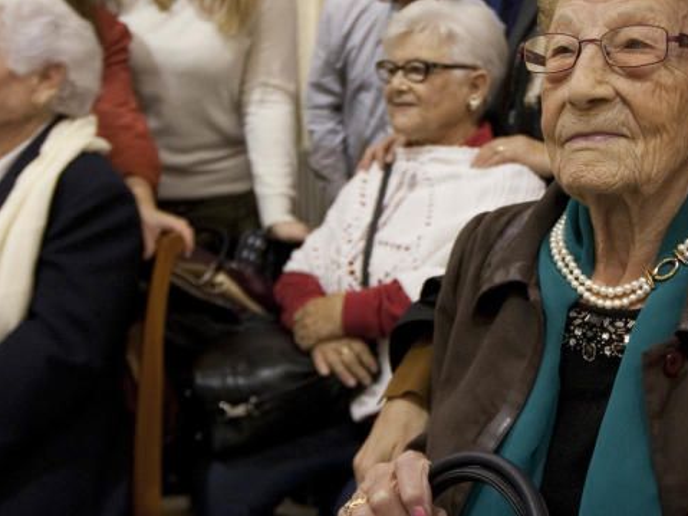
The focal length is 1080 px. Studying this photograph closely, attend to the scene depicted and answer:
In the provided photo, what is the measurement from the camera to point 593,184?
131 centimetres

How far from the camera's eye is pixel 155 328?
2290 mm

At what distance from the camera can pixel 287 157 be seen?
3076mm

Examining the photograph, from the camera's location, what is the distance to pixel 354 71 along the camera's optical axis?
11.5 feet

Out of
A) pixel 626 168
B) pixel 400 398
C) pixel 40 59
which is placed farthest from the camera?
pixel 40 59

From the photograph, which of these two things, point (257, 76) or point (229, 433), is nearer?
point (229, 433)

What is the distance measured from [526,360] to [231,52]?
6.26ft

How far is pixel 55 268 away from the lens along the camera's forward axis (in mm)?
2163

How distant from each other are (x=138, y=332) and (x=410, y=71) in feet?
2.67

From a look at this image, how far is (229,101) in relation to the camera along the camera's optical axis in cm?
311

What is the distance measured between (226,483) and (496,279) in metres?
1.17

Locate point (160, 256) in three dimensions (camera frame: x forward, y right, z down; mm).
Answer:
(2299, -375, -3)

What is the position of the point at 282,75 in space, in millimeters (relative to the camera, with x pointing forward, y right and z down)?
(3115, -172, -519)

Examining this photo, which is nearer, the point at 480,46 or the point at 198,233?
the point at 480,46

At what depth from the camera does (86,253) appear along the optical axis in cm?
216

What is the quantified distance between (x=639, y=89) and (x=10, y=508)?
143 centimetres

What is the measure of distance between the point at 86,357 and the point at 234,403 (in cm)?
34

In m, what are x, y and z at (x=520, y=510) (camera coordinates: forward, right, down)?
(1.07, 0.18, 0.25)

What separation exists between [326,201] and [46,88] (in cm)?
227

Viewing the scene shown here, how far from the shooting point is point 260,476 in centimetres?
237

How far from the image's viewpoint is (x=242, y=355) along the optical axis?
234 cm

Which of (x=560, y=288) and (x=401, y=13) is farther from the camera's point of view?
(x=401, y=13)

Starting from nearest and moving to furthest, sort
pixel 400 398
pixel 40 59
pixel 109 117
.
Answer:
pixel 400 398 < pixel 40 59 < pixel 109 117
